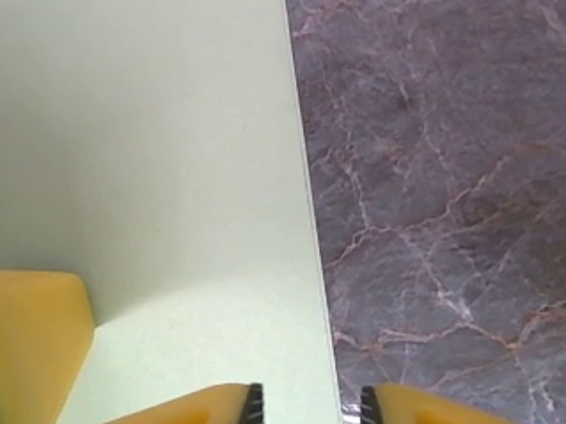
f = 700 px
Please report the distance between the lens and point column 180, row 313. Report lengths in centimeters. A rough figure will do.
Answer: Approximately 15 cm.
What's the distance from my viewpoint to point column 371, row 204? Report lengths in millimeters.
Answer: 125 mm or so.
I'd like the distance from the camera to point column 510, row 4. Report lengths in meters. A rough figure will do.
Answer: Somewhere near 0.10 m.
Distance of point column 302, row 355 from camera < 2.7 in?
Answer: Nope
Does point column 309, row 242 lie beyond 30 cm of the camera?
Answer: Nope
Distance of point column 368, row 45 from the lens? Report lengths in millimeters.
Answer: Somewhere near 119 mm.
